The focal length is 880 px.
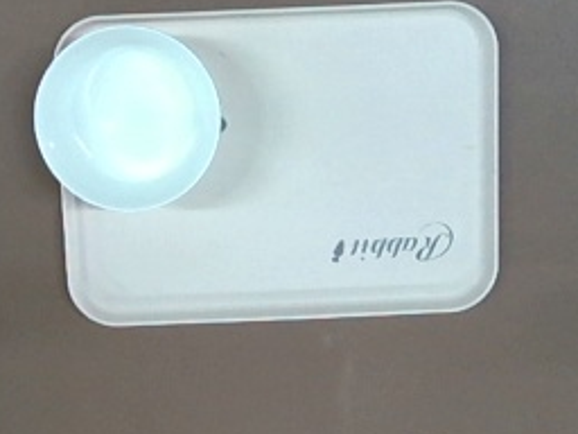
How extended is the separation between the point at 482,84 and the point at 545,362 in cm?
21.0

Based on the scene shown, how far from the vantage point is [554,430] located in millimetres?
681

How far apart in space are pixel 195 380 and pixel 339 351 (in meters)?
0.107

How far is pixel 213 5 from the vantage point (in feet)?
1.936

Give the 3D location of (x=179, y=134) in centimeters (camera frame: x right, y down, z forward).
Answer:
(-7.4, -5.6, 58.5)

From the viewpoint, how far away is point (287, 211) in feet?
2.055

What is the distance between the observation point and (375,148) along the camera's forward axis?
24.49 inches

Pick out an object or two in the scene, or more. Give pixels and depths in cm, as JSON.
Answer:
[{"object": "tray", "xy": [355, 148], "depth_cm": 62.1}]

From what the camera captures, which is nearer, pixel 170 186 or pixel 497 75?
pixel 170 186

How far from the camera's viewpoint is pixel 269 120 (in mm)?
611

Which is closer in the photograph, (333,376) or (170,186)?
(170,186)

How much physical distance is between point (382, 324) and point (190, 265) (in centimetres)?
14.5

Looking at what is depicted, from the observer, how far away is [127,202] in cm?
57.1

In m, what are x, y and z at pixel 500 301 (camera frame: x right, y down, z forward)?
(0.150, 0.059, 0.656)

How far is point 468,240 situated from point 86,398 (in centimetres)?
29.8

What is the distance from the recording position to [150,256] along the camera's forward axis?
624 mm

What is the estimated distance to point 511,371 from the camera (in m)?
0.668
